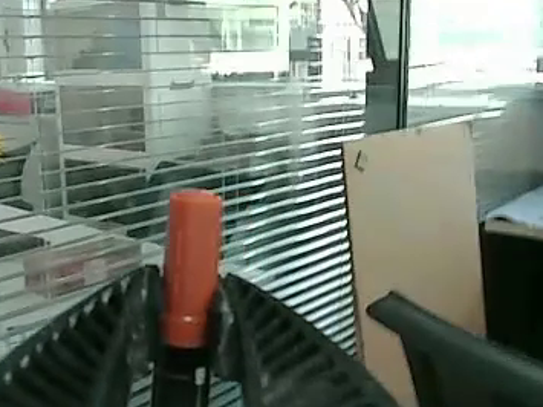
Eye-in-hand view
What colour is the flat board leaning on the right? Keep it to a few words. Light tan or beige
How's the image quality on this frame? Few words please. Soft and a bit blurry, bright background
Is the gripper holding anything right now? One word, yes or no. Yes
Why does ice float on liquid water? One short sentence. Ice is less dense than liquid water because its molecules are spaced further apart when frozen.
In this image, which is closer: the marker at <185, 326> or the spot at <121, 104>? marker at <185, 326>
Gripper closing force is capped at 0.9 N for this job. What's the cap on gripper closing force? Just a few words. 0.9 N
